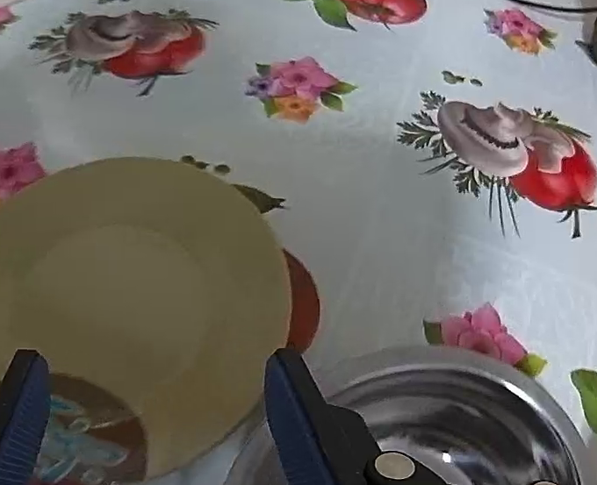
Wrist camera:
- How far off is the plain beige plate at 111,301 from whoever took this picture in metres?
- About 0.213m.
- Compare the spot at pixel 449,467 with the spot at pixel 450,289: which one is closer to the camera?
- Closer: the spot at pixel 449,467
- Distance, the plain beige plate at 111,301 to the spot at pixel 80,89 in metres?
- I get 0.146m.
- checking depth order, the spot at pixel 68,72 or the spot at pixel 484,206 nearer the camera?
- The spot at pixel 484,206 is in front.
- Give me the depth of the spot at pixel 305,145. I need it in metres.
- The camera is 0.270m from the spot at pixel 305,145.
